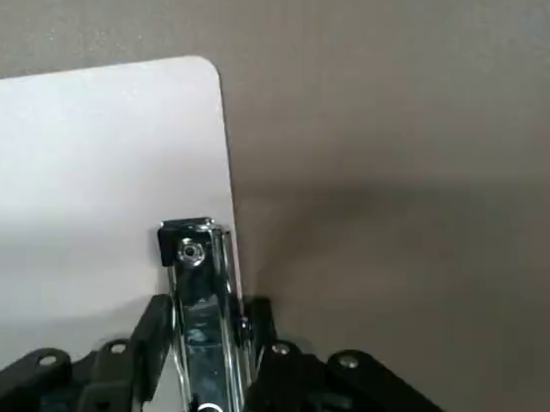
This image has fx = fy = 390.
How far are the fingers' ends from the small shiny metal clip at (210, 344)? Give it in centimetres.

1.5

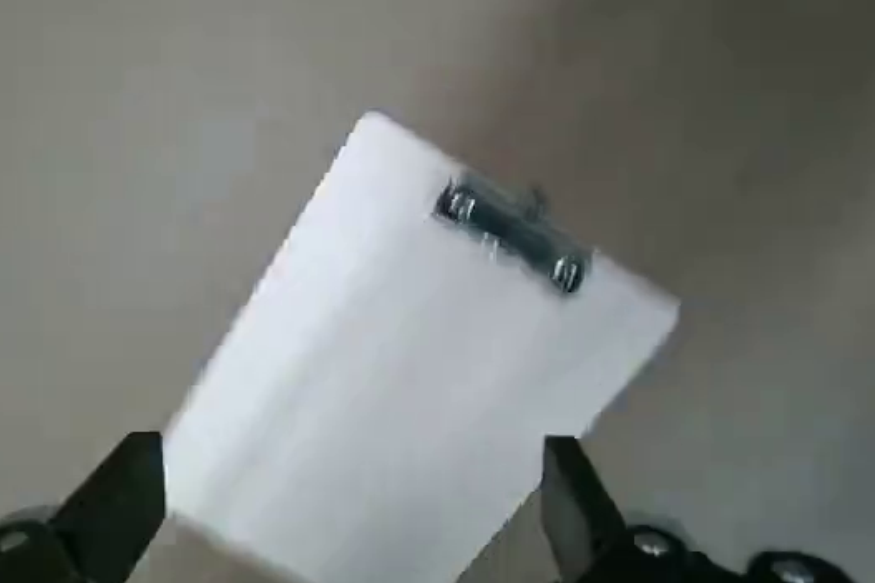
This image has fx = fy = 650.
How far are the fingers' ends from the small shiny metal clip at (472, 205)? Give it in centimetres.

23.4

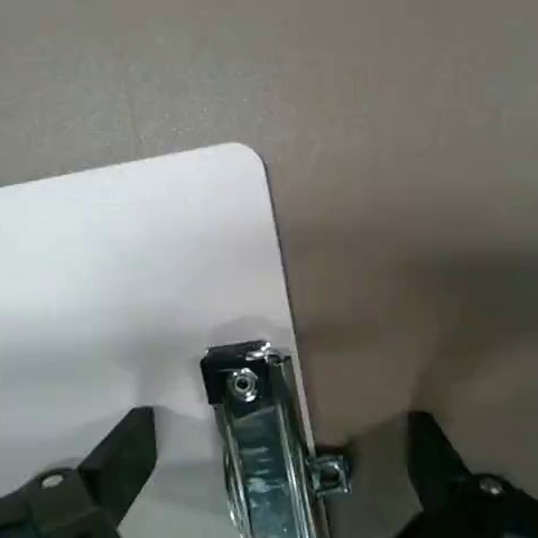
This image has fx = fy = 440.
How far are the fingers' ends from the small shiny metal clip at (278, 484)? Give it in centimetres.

2.8

